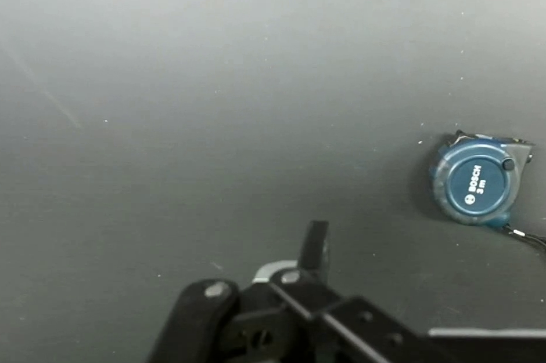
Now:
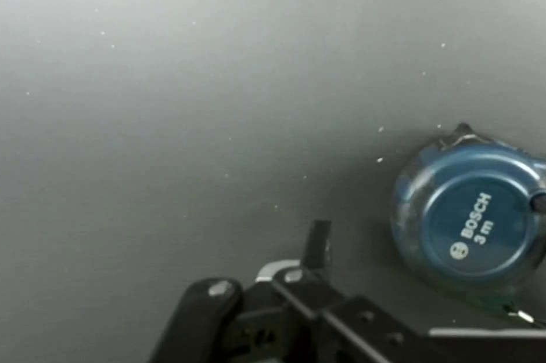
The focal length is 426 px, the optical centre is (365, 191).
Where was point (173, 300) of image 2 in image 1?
[285, 222]
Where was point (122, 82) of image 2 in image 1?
[272, 88]
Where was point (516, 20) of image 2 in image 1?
[504, 66]
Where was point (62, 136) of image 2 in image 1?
[232, 118]
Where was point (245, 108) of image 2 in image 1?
[343, 107]
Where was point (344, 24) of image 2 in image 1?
[405, 63]
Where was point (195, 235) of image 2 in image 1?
[303, 182]
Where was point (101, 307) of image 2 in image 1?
[239, 224]
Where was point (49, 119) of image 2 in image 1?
[225, 107]
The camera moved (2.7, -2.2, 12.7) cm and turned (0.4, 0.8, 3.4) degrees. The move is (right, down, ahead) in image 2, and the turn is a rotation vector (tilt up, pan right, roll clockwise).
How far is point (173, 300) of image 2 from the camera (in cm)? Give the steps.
In image 1: (285, 222)
Lens distortion: small
Without the rotation = (285, 222) rotated by (-0.4, -0.8, -3.4) degrees = (281, 230)
Disparity in x = 281 - 173 = 108 px
Pixels from centre = 281 - 365 = -84 px
Depth = (focal length * move right - pixels from centre * move ahead) / disparity = (426 * 2.7 - (-84) * 12.7) / 108 = (1150.2 - (-1066.8)) / 108 = 2217 / 108 = 20.5 cm
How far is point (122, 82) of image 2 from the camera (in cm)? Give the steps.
In image 1: (272, 88)
Lens distortion: small
Without the rotation = (272, 88) rotated by (-0.4, -0.8, -3.4) degrees = (260, 97)
Disparity in x = 260 - 122 = 138 px
Pixels from centre = 260 - 365 = -105 px
Depth = (focal length * move right - pixels from centre * move ahead) / disparity = (426 * 2.7 - (-105) * 12.7) / 138 = (1150.2 - (-1333.5)) / 138 = 2483.7 / 138 = 18.0 cm
